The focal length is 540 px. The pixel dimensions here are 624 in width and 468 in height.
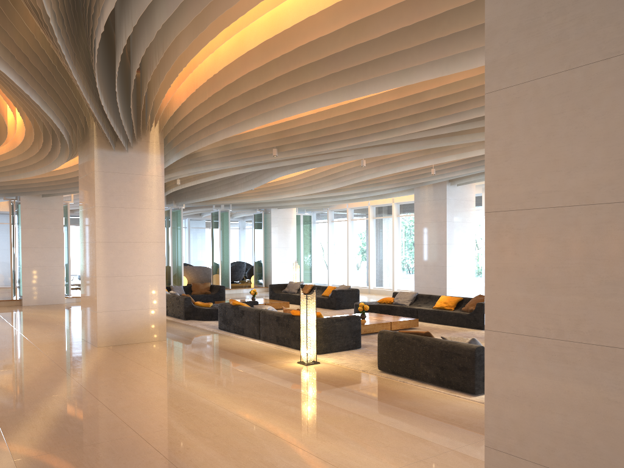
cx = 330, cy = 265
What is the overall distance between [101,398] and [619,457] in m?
5.56

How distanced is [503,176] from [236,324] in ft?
28.8

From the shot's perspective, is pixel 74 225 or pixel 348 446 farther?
pixel 74 225

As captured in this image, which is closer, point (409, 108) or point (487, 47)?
point (487, 47)

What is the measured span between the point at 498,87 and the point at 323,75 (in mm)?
3698

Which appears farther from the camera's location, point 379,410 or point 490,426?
point 379,410

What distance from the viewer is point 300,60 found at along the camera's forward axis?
238 inches

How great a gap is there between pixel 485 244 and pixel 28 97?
6.26 meters

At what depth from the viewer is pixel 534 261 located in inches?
104

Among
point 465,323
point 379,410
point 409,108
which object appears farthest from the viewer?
point 465,323

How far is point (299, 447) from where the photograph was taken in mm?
4623

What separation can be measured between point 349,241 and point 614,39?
796 inches

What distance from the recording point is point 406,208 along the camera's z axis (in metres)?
20.1

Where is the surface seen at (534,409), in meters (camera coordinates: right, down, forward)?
(1.00, 0.71, 2.66)

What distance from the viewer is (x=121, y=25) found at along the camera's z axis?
514cm

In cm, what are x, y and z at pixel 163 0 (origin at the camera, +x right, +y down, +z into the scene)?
(-146, -229, 469)

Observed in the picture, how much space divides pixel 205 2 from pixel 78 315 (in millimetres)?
11970

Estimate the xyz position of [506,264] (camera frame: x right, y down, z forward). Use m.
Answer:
(0.90, -0.01, 2.77)

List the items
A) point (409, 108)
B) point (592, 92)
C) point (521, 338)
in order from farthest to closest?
point (409, 108)
point (521, 338)
point (592, 92)

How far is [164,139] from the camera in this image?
10640 millimetres

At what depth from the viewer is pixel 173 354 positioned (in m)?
8.86

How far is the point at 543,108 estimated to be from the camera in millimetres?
2587

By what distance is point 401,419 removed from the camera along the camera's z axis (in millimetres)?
5378
